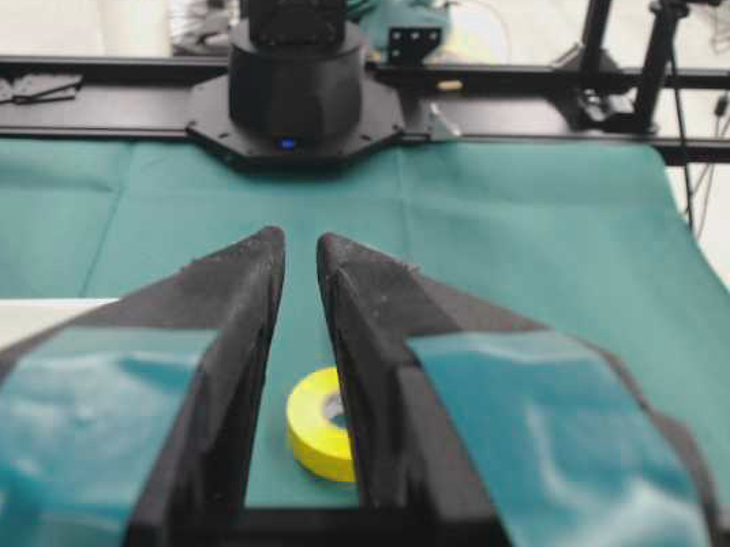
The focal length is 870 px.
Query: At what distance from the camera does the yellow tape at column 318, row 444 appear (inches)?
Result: 18.6 inches
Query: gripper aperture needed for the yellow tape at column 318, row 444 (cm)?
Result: 2.8 centimeters
